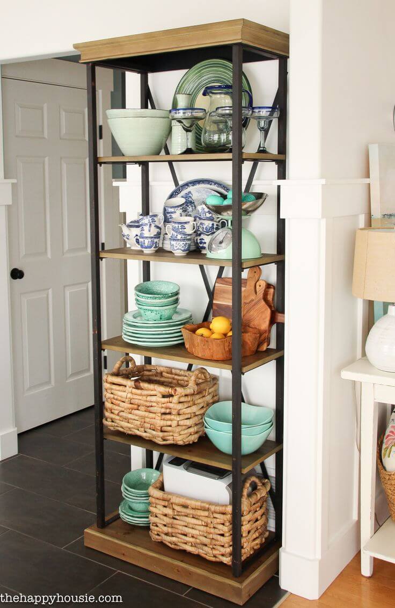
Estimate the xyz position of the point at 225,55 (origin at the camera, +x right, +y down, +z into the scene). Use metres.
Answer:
(0.11, -0.95, 2.60)

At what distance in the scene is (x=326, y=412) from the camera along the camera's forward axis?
2410 millimetres

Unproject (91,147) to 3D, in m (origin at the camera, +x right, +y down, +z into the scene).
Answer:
(-0.40, -0.59, 2.55)

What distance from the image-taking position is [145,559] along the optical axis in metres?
2.62

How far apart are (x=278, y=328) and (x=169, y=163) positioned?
2.72ft

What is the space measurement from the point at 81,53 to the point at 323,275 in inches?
47.9

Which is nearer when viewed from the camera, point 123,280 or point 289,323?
point 289,323

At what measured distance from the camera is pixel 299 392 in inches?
95.0

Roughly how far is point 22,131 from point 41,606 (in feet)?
8.32

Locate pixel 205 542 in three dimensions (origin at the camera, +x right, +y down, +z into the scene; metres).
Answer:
(0.03, 0.88, 2.51)

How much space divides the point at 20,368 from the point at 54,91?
1.64 m

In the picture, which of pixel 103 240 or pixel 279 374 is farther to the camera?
pixel 103 240

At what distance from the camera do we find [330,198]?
2.31m

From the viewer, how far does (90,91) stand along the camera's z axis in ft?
8.25

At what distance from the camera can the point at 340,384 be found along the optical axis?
252 centimetres

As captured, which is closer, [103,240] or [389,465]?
[389,465]

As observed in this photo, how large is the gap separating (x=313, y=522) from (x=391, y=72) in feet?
5.73

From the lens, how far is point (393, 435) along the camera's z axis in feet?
8.57

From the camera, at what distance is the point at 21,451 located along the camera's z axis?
148 inches

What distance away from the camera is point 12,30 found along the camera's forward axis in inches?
126

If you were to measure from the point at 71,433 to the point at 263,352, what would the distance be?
1.88 metres
